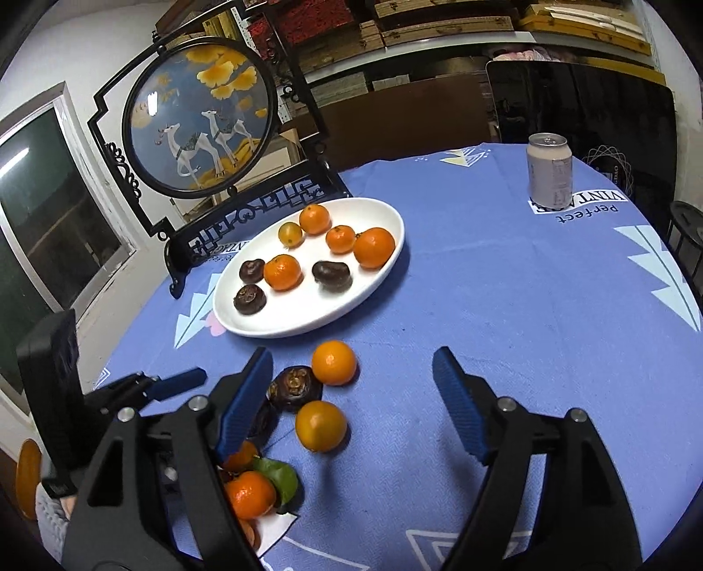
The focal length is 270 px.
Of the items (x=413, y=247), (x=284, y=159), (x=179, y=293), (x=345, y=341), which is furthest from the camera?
(x=284, y=159)

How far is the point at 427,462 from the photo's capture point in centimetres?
14.1

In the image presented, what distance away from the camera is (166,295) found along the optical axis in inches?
18.34

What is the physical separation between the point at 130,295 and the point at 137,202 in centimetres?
95.6

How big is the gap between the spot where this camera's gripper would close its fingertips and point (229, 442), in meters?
0.08

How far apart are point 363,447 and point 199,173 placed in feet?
1.60

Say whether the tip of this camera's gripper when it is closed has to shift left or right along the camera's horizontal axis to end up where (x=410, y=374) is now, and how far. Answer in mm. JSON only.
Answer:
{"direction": "right", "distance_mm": 44}

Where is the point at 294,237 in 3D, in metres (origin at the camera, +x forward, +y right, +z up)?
(0.383, -0.084, 0.060)

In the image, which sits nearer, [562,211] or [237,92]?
[562,211]

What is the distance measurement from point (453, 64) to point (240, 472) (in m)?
1.28

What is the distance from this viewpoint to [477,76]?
28.25 inches

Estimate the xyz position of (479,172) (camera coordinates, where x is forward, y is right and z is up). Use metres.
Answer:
(0.396, 0.216, 0.180)

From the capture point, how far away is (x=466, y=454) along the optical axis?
135 mm

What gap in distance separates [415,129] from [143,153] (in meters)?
0.96

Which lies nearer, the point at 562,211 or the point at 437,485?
the point at 437,485

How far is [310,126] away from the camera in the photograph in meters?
1.07

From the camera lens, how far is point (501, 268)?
0.790ft

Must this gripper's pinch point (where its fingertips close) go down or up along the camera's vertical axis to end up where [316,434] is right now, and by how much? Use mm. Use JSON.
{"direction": "down", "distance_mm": 66}

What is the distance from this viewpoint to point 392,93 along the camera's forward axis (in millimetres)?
888

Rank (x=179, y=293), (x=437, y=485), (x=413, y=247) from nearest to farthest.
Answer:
(x=437, y=485) → (x=413, y=247) → (x=179, y=293)

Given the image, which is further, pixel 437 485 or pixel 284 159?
pixel 284 159

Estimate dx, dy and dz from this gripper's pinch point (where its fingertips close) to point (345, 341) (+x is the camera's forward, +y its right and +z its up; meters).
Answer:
(0.115, -0.007, -0.021)

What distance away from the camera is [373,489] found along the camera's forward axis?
0.14 meters

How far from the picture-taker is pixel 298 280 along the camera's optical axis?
0.33m

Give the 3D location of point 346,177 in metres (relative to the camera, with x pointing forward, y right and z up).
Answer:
(0.566, -0.012, 0.224)

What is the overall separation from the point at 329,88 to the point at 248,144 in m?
0.83

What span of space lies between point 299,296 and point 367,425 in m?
0.17
